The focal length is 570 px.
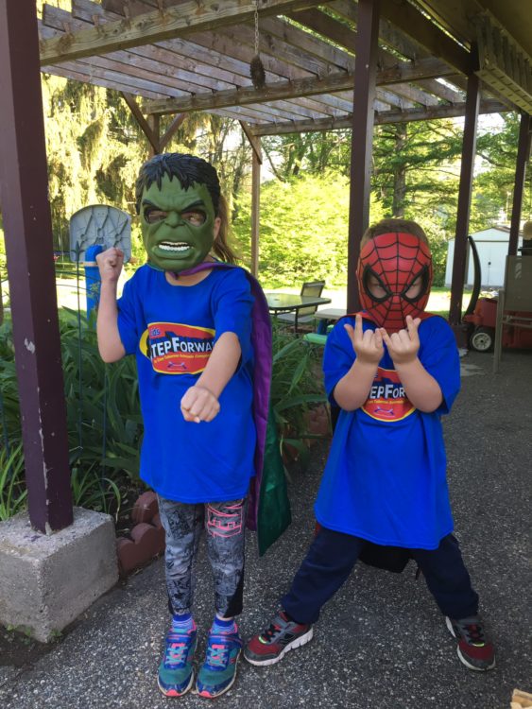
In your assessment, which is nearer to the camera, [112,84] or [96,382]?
[96,382]

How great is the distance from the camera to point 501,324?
5.53 metres

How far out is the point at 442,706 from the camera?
5.41 ft

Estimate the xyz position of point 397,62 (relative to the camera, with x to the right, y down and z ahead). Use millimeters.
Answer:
(1256, -2789, 5445)

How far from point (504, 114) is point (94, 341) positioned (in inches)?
729

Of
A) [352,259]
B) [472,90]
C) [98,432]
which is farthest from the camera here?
[472,90]

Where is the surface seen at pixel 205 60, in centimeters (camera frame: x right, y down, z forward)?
(-58, -284, 549)

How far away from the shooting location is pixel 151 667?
5.92 ft

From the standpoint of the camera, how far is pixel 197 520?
5.87 ft

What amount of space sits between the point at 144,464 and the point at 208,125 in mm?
17105

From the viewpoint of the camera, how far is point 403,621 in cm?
201

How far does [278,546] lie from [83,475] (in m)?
0.94

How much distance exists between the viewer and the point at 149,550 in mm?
2365

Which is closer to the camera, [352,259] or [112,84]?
[352,259]

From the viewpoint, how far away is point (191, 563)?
5.90 ft

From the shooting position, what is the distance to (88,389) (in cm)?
281

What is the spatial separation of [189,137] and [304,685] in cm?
1524

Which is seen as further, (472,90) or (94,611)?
(472,90)

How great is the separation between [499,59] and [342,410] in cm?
489

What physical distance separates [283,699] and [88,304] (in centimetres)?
280

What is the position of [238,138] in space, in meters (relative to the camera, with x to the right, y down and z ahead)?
(-1.09, -8.61, 22.70)

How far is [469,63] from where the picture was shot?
17.8ft

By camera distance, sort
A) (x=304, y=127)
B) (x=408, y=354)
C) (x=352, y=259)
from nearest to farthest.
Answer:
1. (x=408, y=354)
2. (x=352, y=259)
3. (x=304, y=127)
